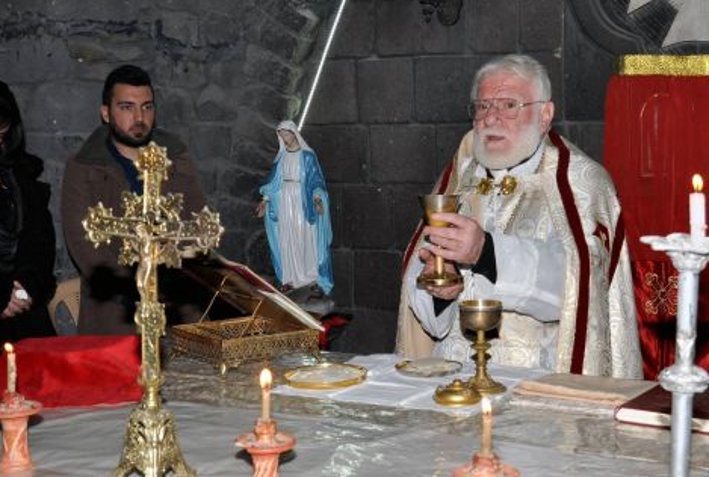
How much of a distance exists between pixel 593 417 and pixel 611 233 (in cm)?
141

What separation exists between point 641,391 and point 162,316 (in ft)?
4.10

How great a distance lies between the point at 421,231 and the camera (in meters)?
4.37

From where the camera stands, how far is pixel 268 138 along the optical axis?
7.03 meters

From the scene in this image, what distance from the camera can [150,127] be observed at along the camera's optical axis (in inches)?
212

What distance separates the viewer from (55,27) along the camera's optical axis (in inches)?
241

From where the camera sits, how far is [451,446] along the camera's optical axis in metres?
2.64

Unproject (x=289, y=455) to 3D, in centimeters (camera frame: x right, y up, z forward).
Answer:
(-14, -46, 257)

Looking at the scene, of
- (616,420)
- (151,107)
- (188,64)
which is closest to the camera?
(616,420)

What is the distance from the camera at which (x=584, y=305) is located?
3.96 metres

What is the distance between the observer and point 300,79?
279 inches

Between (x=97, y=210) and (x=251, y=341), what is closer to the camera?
(x=97, y=210)

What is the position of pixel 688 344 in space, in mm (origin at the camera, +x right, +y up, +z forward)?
(497, -158, 1809)

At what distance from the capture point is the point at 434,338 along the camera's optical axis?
4.18 meters

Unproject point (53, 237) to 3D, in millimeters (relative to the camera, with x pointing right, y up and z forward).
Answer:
(-1251, 3, 5080)

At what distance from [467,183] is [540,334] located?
0.64 meters

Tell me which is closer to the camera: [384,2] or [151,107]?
[151,107]

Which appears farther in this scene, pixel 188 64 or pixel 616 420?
pixel 188 64

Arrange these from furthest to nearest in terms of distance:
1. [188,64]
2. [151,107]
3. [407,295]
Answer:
[188,64] → [151,107] → [407,295]

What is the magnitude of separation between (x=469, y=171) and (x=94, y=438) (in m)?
2.06

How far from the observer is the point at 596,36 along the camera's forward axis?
6.25m

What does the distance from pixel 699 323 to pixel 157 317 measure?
3387 millimetres

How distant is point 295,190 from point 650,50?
2.03 meters
